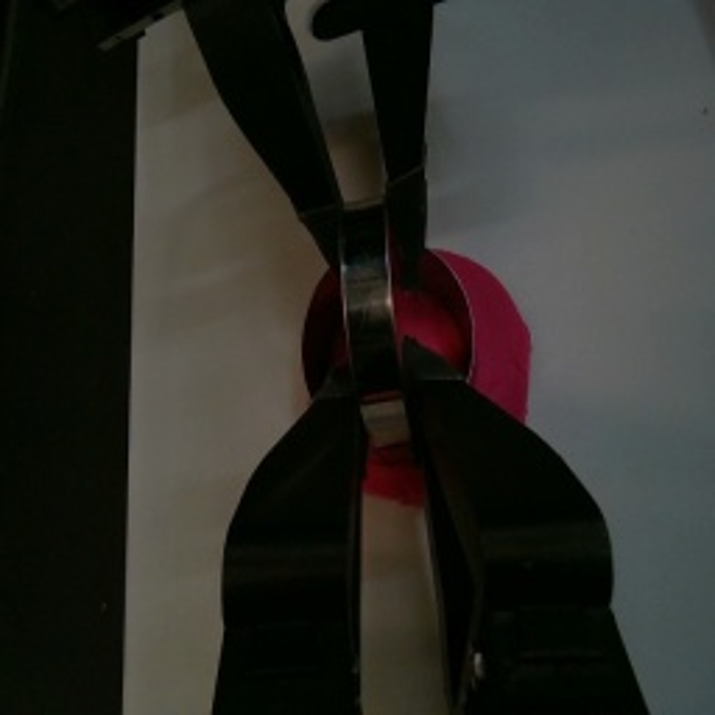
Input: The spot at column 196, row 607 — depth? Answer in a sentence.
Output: Seen from the camera, the spot at column 196, row 607 lies at a depth of 0.146 m.
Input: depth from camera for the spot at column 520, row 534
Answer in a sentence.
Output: Judging by eye, the spot at column 520, row 534 is 0.072 m from the camera.
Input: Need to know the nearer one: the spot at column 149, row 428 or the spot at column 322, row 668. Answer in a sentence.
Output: Comparing the spot at column 149, row 428 with the spot at column 322, row 668, the nearer to the camera is the spot at column 322, row 668.
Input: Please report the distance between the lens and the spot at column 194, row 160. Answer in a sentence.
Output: The distance between the lens and the spot at column 194, row 160 is 0.169 m.
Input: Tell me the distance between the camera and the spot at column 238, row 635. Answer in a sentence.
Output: The spot at column 238, row 635 has a depth from the camera of 0.069 m.
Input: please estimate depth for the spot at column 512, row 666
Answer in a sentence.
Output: The depth of the spot at column 512, row 666 is 0.065 m.
